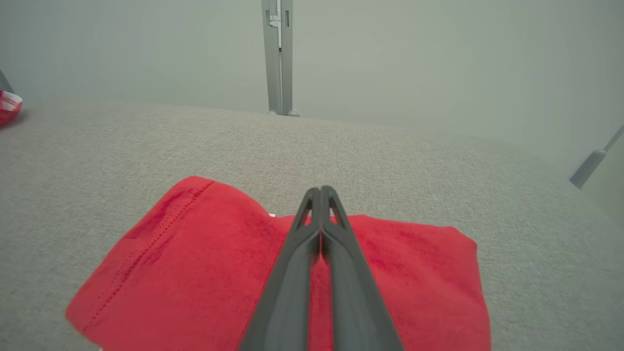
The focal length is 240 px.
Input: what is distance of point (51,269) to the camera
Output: About 16.9 cm from the camera.
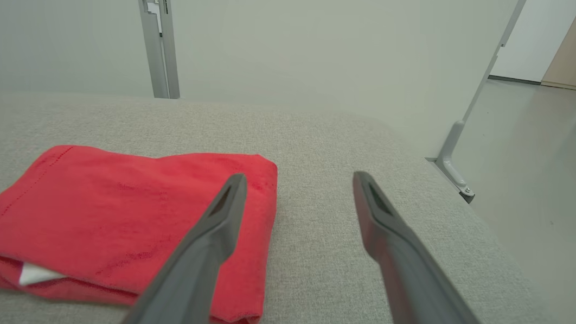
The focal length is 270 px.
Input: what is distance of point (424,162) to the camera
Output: About 42.1 cm from the camera.
